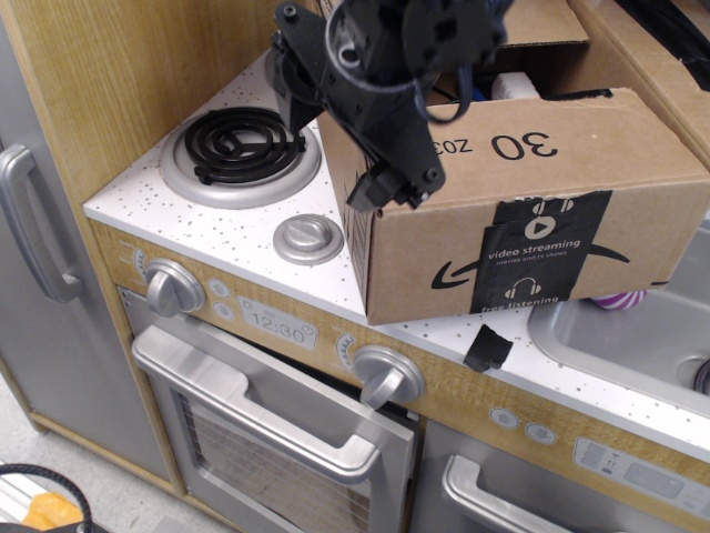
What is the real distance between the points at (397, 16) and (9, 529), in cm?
23.5
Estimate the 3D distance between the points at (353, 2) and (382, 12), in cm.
1.3
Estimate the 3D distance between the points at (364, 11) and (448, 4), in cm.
2.2
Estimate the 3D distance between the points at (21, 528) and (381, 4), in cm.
23.2
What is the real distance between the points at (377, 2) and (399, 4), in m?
0.008
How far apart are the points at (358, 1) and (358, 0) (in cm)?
0.1
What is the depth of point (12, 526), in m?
0.260
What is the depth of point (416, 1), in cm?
18.0
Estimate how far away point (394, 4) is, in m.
0.179
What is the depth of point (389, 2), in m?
0.177
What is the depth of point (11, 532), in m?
0.258
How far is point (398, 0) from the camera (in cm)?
17.7
